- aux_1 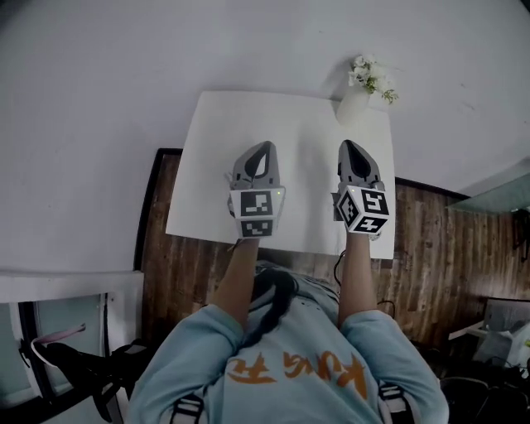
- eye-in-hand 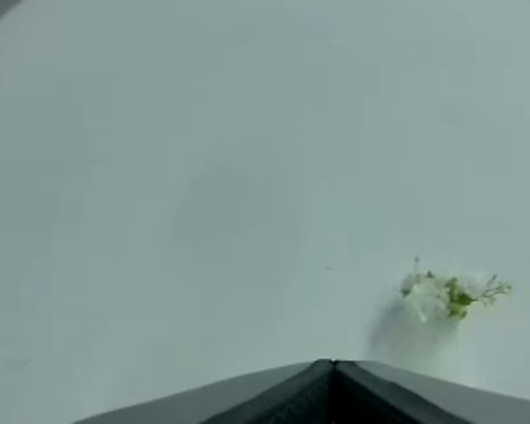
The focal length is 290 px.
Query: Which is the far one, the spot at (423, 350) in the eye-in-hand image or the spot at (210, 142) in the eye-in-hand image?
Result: spot at (210, 142) in the eye-in-hand image
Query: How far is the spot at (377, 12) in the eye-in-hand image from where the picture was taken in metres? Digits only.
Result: 0.601
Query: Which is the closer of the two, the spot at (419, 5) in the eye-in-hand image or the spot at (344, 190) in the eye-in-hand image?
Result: spot at (344, 190) in the eye-in-hand image
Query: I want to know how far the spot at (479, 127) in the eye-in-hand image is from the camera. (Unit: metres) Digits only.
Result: 0.561
